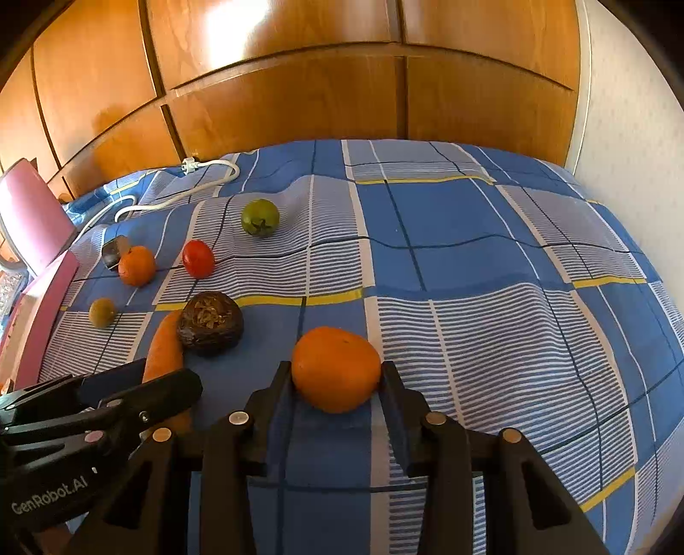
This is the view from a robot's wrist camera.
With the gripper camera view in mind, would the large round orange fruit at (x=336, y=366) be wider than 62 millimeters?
no
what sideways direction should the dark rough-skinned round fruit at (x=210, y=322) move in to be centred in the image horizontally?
right
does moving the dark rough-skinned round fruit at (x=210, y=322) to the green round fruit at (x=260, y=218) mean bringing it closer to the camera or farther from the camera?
farther
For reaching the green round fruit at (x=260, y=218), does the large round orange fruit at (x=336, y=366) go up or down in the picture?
up
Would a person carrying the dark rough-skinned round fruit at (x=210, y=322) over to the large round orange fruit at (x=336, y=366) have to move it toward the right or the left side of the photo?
right
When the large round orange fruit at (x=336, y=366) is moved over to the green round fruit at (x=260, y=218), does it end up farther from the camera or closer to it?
farther
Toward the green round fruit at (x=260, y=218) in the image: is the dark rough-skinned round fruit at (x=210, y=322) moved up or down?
up
